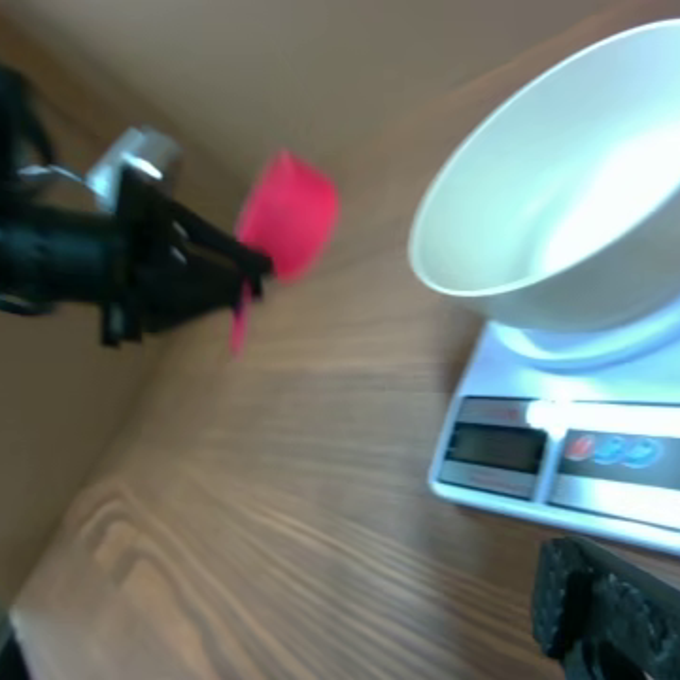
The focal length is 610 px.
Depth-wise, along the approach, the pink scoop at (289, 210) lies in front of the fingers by 12.8 in.
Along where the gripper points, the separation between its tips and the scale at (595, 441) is 6.8 in.
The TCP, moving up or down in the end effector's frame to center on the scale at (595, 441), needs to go 3.7 in down.
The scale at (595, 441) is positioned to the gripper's right.
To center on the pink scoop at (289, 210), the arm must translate right.
